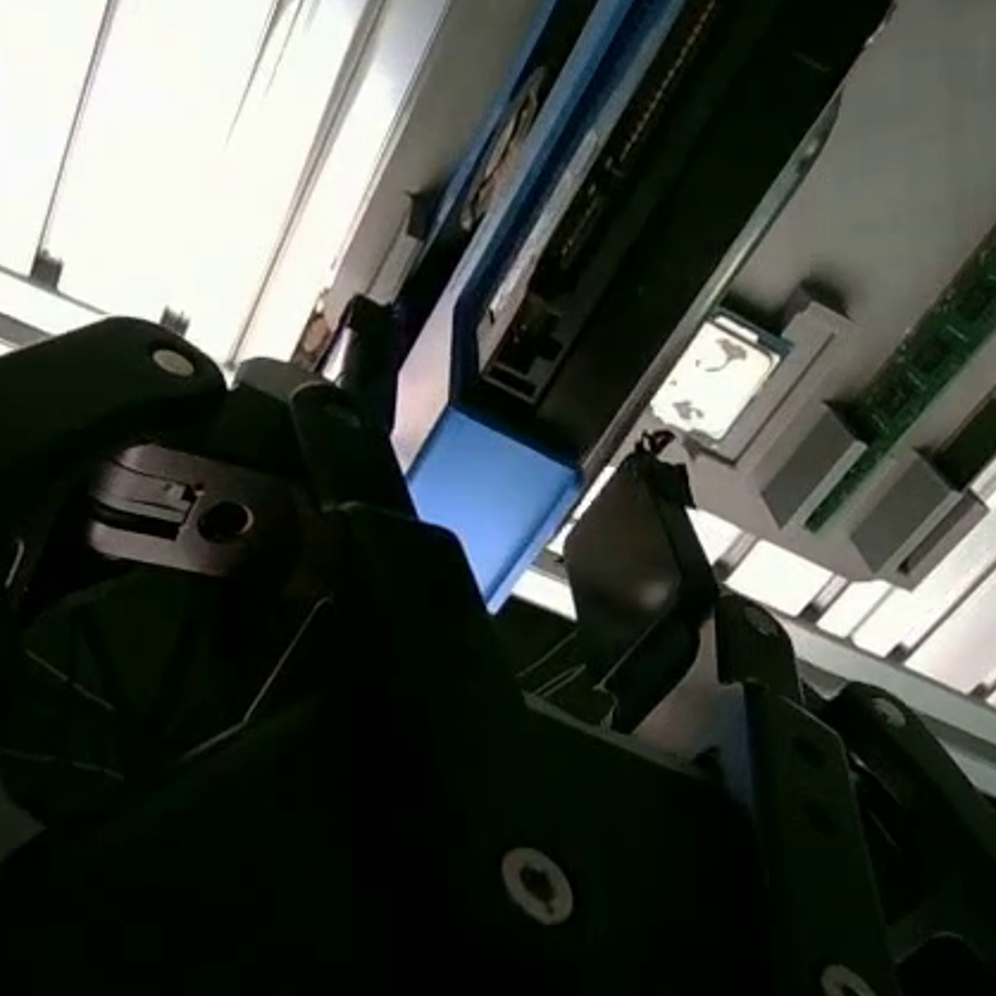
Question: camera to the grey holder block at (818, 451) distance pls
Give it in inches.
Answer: 10.9 in

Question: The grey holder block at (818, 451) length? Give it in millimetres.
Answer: 33 mm

